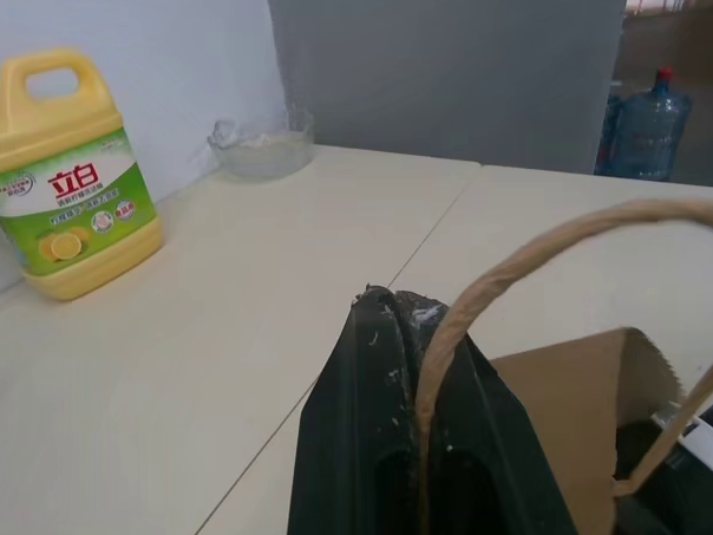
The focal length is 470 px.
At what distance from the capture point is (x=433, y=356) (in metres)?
0.07

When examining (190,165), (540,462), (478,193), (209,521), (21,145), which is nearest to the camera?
(540,462)

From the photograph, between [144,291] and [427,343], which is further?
[144,291]

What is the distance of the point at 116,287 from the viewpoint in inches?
19.33

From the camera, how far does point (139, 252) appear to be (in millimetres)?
515

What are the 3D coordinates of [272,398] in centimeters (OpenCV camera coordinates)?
(-6.2, 9.6, 34.1)

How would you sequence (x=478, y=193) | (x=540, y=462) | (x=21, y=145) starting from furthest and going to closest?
(x=478, y=193) → (x=21, y=145) → (x=540, y=462)

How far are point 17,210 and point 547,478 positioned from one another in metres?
0.49

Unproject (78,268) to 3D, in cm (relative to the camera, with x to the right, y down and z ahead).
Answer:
(-28.0, 0.1, 46.3)

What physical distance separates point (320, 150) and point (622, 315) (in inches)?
20.27

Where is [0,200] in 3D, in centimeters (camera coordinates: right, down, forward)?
(-31.3, -5.9, 40.1)

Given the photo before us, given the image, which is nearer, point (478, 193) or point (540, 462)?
point (540, 462)

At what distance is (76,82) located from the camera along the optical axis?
500 millimetres

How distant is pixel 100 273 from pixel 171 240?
9.7 cm

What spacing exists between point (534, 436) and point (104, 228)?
1.638 feet

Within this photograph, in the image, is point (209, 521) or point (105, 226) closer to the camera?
point (209, 521)

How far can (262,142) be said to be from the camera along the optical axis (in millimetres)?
669

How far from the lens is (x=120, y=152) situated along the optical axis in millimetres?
468

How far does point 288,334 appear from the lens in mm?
395

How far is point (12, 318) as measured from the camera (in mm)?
467

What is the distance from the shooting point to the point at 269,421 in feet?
1.07

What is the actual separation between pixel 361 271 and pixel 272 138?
1.047 feet
